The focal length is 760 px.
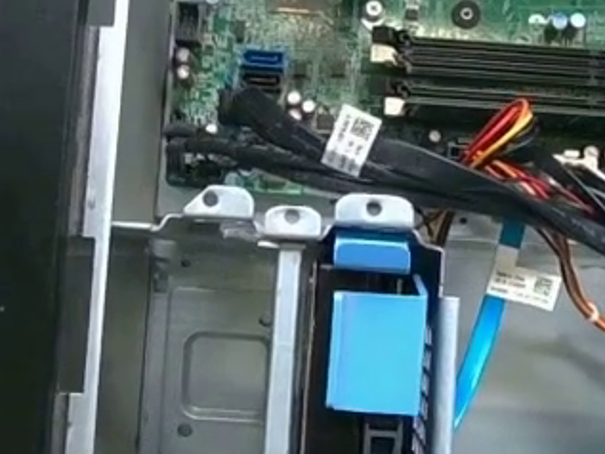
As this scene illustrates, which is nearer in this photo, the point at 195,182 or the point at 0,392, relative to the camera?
the point at 0,392

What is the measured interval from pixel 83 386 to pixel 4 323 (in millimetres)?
20

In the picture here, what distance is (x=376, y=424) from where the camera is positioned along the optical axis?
0.17 metres

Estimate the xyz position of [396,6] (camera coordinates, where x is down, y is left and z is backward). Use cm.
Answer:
(-9.1, -3.9, -31.1)

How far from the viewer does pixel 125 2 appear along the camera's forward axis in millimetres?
161

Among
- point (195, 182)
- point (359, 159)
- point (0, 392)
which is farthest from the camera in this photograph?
point (195, 182)

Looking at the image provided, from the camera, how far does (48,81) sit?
153mm

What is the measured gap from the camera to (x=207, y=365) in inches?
12.60

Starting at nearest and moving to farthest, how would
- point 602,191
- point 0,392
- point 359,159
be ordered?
point 0,392, point 359,159, point 602,191

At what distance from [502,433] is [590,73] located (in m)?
0.15

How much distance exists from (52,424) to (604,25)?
0.27 m

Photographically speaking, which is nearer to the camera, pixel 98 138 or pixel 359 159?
pixel 98 138

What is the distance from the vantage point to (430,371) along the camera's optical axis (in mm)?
176

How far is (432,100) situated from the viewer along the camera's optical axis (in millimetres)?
297

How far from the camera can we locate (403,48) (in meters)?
0.30

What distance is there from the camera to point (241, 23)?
30.9 centimetres

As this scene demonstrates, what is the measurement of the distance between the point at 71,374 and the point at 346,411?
0.06 metres

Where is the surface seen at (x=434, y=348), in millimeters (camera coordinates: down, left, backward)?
(28, -31, -176)

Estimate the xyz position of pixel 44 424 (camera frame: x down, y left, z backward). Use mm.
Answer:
(39, 51, -152)

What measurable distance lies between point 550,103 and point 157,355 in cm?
19.2

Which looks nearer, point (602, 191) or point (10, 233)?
point (10, 233)

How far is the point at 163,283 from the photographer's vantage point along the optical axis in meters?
0.32

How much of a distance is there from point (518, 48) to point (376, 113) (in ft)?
0.21
